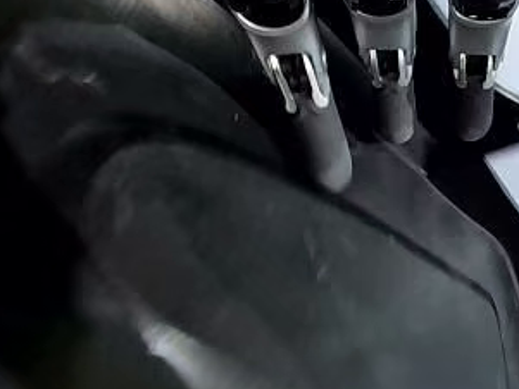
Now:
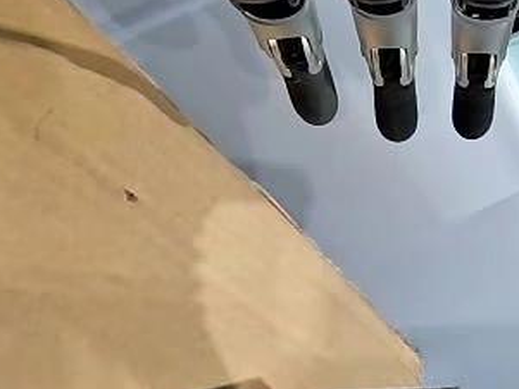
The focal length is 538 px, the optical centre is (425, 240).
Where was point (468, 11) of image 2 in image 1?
on the gripper
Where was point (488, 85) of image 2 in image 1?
on the gripper
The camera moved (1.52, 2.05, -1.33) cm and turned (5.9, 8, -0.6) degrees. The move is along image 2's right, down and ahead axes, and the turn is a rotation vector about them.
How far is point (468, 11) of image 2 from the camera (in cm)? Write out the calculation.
Match in image 1: it moves with the camera, so can't triangulate
Estimated depth ≈ 13.7 cm
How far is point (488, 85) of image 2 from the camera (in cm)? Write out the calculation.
Match in image 1: it moves with the camera, so can't triangulate
Estimated depth ≈ 16.8 cm
